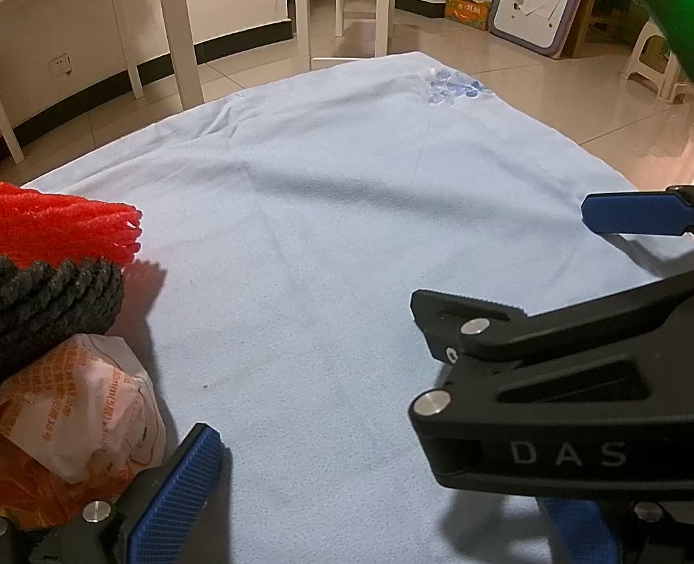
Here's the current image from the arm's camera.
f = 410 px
Check whether the distance from the camera to the point at (655,317) is below 3 cm. -> no
Which is further into the scene, the point at (399,474) or the point at (342,102)? Tell me briefly. -> The point at (342,102) is further.
Can you measure the point at (106,383) to the point at (58,331)? Tell me briefly. -> Roughly 2.0 cm.
Is the point at (166,322) out past 24 cm from the camera? -> no
Depth to the point at (58,331), please. Tell me briefly. -> Its depth is about 9.0 cm.
The point at (106,383) is how far from the camera? Tell me briefly. -> Close to 9.0 cm.
